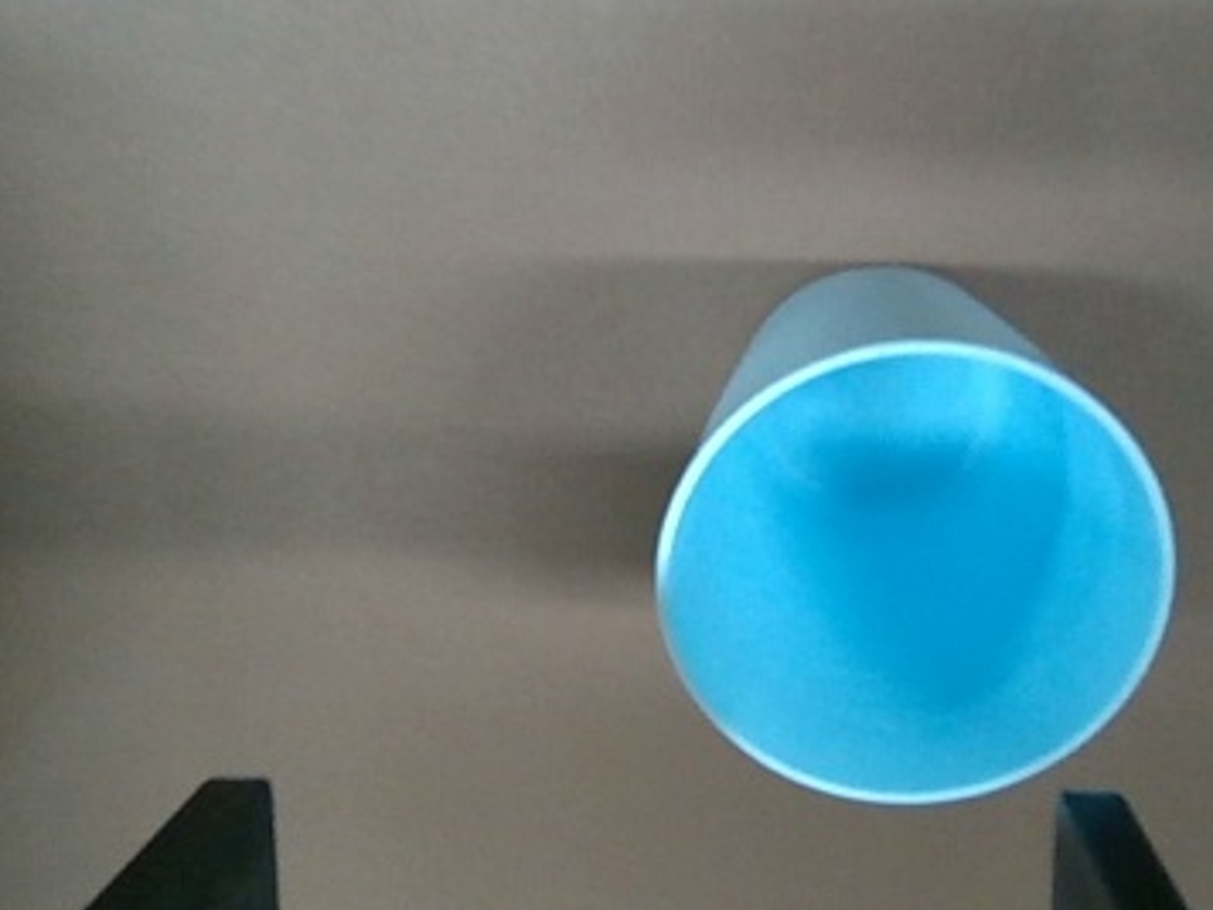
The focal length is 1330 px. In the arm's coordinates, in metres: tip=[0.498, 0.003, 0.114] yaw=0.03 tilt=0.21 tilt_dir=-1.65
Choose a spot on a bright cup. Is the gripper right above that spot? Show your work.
Bright cup: at (918, 536)
Spot straight below the gripper: (687, 692)
Gap right in the image ≈ 0.043 m
Gap up in the image ≈ -0.006 m (measured parallel to the ground, though from here the point appears above the landing spot)
Image right, in the arm's axes = (cos(yaw), sin(yaw)) = (cos(0.03), sin(0.03)) = (1.000, 0.030)
Image up, in the arm's axes = (-sin(yaw), cos(yaw)) = (-0.030, 1.000)
Move = gap right · image right + gap up · image up = 0.043 · (1.000, 0.030) + (-0.006) · (-0.030, 1.000) = (0.043, -0.005) m
Goal = tip + move = (0.498, 0.003) + (0.043, -0.005) = (0.541, -0.002) m
Distance to move = √(0.043² + (-0.005)²) = 0.043 m
Lined up (within 0.02 m)? 0.043 ≥ 0.02, so no
